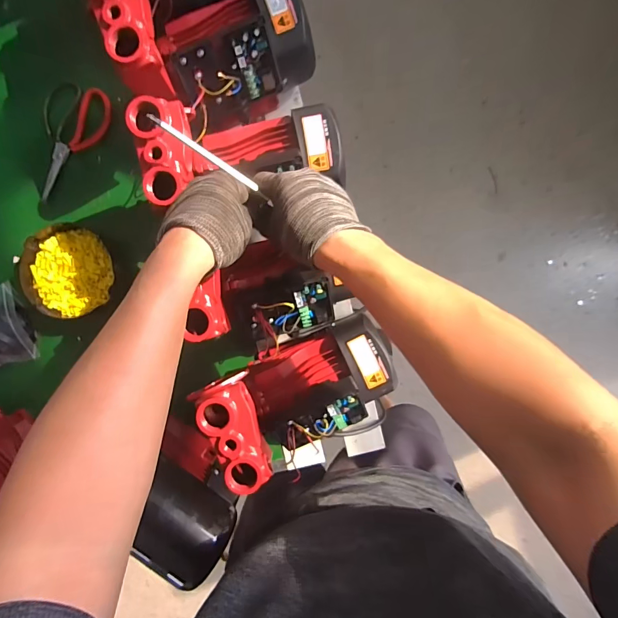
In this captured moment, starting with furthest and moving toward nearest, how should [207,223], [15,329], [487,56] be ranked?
[487,56], [15,329], [207,223]

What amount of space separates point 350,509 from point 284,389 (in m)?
0.169

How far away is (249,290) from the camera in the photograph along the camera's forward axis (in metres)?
0.474

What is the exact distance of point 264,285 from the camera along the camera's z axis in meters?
0.479

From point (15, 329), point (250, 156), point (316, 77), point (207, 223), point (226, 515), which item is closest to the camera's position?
point (207, 223)

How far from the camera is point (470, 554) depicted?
0.918 feet

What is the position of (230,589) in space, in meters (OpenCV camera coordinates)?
(-0.064, 0.225, 0.289)

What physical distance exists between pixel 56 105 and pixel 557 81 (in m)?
1.478

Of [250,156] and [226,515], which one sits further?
[250,156]

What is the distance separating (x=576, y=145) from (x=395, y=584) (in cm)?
153.5

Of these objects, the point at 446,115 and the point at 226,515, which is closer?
the point at 226,515

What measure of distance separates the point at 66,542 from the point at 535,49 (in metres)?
1.718

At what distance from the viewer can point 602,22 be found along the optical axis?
129.7 cm

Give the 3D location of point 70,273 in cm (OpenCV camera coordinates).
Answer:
(-37.1, -5.4, 54.4)

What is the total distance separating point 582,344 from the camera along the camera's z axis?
1.324 metres

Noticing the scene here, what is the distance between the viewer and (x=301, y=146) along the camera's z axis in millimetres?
464

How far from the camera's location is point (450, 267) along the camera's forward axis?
1.367 m

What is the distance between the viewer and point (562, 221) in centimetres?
135.6

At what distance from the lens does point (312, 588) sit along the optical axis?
0.296m

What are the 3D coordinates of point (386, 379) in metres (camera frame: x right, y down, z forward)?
(0.097, 0.091, 0.484)

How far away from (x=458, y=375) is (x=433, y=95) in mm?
1303

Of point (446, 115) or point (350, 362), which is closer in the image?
point (350, 362)

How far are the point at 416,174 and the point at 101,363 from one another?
4.226 ft
